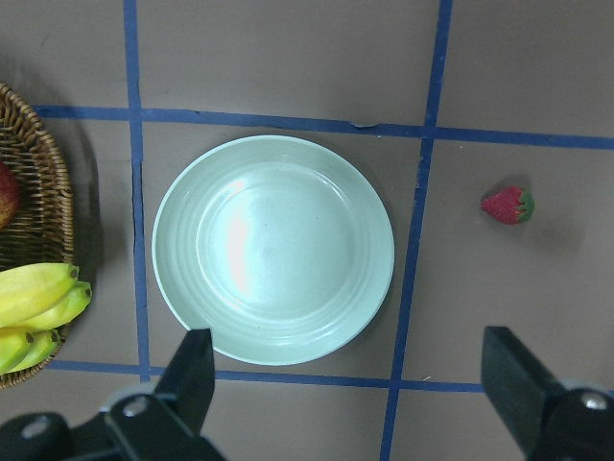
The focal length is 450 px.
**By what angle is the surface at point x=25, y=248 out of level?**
3°

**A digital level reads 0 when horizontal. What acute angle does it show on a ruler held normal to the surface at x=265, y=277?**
89°

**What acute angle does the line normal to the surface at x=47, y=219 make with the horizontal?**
58°

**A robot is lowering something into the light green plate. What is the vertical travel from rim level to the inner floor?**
2cm

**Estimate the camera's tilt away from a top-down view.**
16°

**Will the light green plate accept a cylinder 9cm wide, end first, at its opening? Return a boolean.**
True

